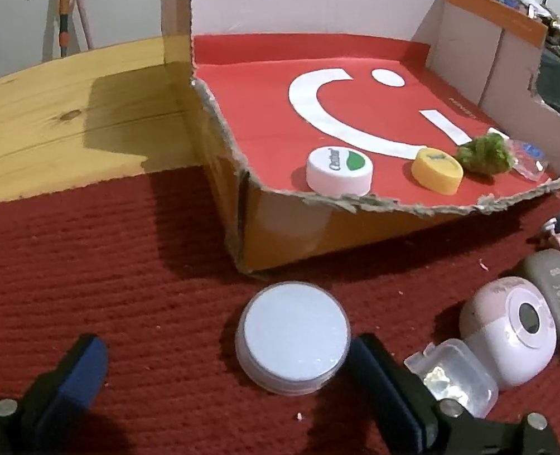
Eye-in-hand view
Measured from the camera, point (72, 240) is 13.5 cm away.
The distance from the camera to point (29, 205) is 14.7 cm.
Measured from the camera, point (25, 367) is 9.4 cm away.
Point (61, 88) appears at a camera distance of 24.7 cm.
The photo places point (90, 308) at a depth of 11.6 cm.
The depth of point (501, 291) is 11.7 cm.
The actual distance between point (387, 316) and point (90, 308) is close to 11.9 cm.
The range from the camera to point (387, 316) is 13.1 cm.
